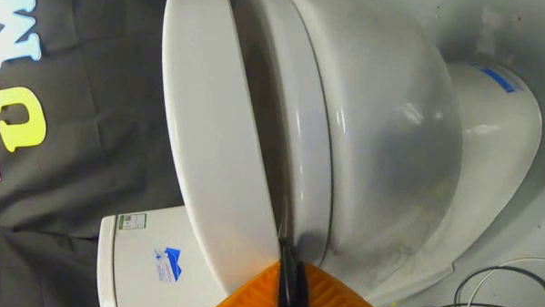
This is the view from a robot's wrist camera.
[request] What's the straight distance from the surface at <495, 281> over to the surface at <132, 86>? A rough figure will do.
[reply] About 132 cm apart.
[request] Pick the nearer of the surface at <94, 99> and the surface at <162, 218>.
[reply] Should be the surface at <162, 218>.
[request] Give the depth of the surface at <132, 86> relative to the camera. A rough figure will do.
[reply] The depth is 103 cm.
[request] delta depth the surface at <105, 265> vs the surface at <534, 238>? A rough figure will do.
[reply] About 13 cm further away.
